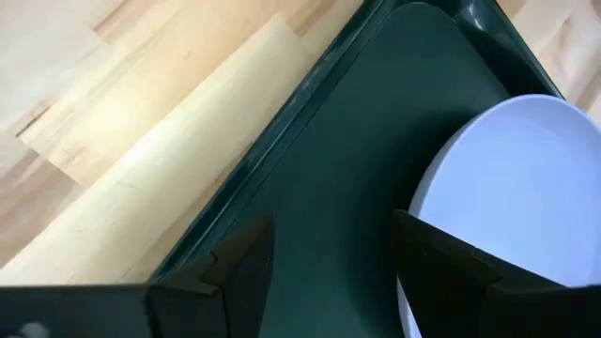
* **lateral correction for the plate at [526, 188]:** Right.
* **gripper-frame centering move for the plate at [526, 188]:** 7 inches to the right; 2 inches down.
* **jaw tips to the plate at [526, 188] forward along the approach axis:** 6 inches.
